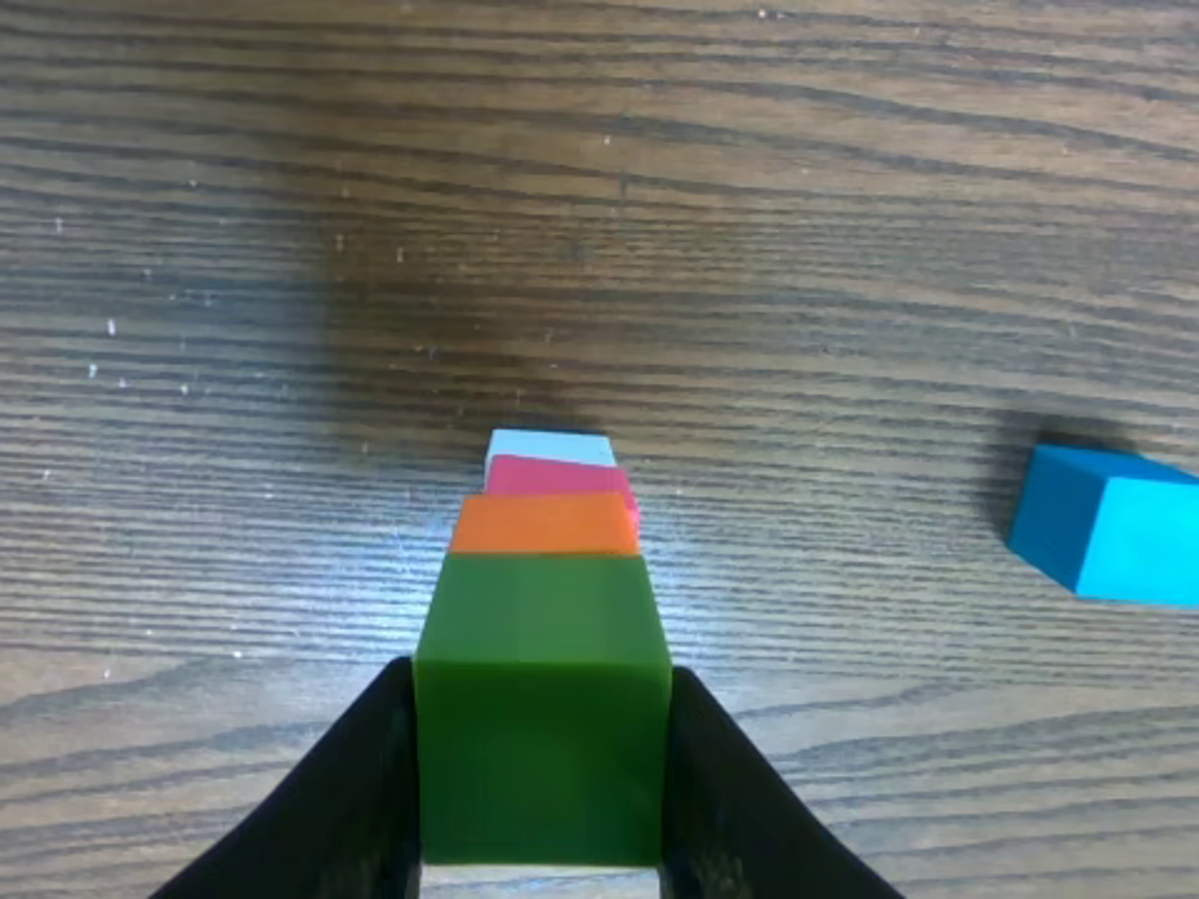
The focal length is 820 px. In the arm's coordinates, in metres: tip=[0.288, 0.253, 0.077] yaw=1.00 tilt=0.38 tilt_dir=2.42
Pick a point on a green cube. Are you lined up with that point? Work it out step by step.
Green cube: pixel (543, 655)
Spot straight below the gripper: (544, 700)
Gap right in the image ≈ 0.000 m
Gap up in the image ≈ 0.011 m
Image right, in the arm's axes = (cos(yaw), sin(yaw)) = (cos(1.00), sin(1.00)) = (0.540, 0.841)
Image up, in the arm's axes = (-sin(yaw), cos(yaw)) = (-0.841, 0.540)
Move = gap right × image right + gap up × image up = 0.000 × (0.540, 0.841) + 0.011 × (-0.841, 0.540) = (-0.009, 0.006) m
New position = tip + move = (0.288, 0.253) + (-0.009, 0.006) = (0.279, 0.259) m
Distance to move = √((-0.009)² + 0.006²) = 0.011 m
Lined up (within 0.02 m)? 0.011 < 0.02, so yes
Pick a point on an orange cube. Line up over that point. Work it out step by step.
Orange cube: pixel (543, 523)
Spot straight below the gripper: (544, 700)
Gap right in the image ≈ -0.001 m
Gap up in the image ≈ 0.014 m
Image right, in the arm's axes = (cos(yaw), sin(yaw)) = (cos(1.00), sin(1.00)) = (0.540, 0.841)
Image up, in the arm's axes = (-sin(yaw), cos(yaw)) = (-0.841, 0.540)
Move = gap right × image right + gap up × image up = -0.001 × (0.540, 0.841) + 0.014 × (-0.841, 0.540) = (-0.012, 0.007) m
New position = tip + move = (0.288, 0.253) + (-0.012, 0.007) = (0.276, 0.260) m
Distance to move = √((-0.012)² + 0.007²) = 0.014 m
Lined up already (within 0.02 m)? 0.014 < 0.02, so yes
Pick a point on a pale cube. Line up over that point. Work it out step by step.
Pale cube: pixel (555, 448)
Spot straight below the gripper: (544, 700)
Gap right in the image ≈ 0.002 m
Gap up in the image ≈ 0.014 m
Image right, in the arm's axes = (cos(yaw), sin(yaw)) = (cos(1.00), sin(1.00)) = (0.540, 0.841)
Image up, in the arm's axes = (-sin(yaw), cos(yaw)) = (-0.841, 0.540)
Move = gap right × image right + gap up × image up = 0.002 × (0.540, 0.841) + 0.014 × (-0.841, 0.540) = (-0.011, 0.009) m
New position = tip + move = (0.288, 0.253) + (-0.011, 0.009) = (0.277, 0.262) m
Distance to move = √((-0.011)² + 0.009²) = 0.014 m
Lined up already (within 0.02 m)? 0.014 < 0.02, so yes
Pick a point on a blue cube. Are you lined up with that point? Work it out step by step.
Blue cube: pixel (1120, 523)
Spot straight below the gripper: (544, 700)
Gap right in the image ≈ 0.113 m
Gap up in the image ≈ -0.001 m
Image right, in the arm's axes = (cos(yaw), sin(yaw)) = (cos(1.00), sin(1.00)) = (0.540, 0.841)
Image up, in the arm's axes = (-sin(yaw), cos(yaw)) = (-0.841, 0.540)
Move = gap right × image right + gap up × image up = 0.113 × (0.540, 0.841) + (-0.001) × (-0.841, 0.540) = (0.062, 0.094) m
New position = tip + move = (0.288, 0.253) + (0.062, 0.094) = (0.350, 0.347) m
Distance to move = √(0.062² + 0.094²) = 0.113 m
Lined up (within 0.02 m)? 0.113 ≥ 0.02, so no
